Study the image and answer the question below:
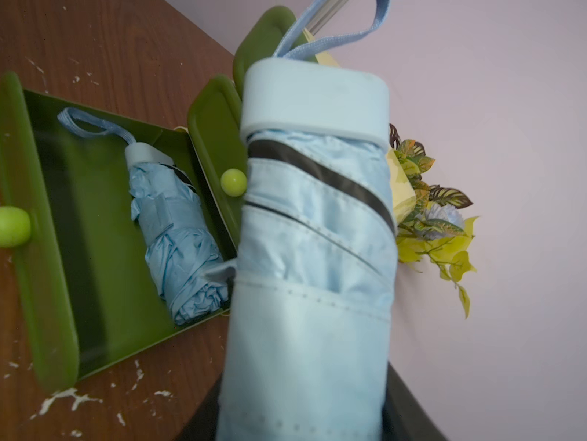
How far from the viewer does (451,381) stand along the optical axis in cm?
48.5

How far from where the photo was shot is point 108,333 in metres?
0.207

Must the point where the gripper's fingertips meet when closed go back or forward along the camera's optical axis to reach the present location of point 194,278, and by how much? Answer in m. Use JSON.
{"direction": "forward", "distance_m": 0.130}

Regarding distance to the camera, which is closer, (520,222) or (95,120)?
(95,120)

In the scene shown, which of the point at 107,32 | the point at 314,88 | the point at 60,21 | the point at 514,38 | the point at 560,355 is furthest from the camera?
the point at 514,38

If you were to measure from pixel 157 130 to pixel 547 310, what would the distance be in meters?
0.653

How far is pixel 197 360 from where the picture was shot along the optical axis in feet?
0.853

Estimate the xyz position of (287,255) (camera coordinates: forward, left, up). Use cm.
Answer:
(6.5, 0.1, -0.9)

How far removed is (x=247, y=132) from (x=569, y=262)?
23.34 inches

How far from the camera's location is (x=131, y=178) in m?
0.247

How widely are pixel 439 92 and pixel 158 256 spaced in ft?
1.982

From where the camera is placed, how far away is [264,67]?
0.234 ft

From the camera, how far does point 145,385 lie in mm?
215

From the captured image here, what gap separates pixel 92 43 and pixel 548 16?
740 millimetres

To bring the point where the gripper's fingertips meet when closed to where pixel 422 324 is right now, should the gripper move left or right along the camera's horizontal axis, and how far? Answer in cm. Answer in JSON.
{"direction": "right", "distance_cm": 27.3}

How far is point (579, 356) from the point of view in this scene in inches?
15.62

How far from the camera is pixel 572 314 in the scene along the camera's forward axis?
404mm

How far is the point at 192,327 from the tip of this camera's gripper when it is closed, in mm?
218

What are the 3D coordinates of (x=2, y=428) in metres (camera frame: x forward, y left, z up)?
(0.150, 0.177, -0.117)

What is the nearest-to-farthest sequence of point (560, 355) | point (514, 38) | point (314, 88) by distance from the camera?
point (314, 88) → point (560, 355) → point (514, 38)

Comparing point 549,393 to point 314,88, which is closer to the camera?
point 314,88

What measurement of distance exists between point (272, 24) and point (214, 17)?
1.739ft

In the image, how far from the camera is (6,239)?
15.8 cm

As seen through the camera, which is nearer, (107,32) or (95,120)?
(95,120)

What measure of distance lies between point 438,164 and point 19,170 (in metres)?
0.613

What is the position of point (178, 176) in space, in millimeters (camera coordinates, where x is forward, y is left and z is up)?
(263, 122, 43)

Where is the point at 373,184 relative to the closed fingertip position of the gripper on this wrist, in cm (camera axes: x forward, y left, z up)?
(-2.3, -2.2, 6.1)
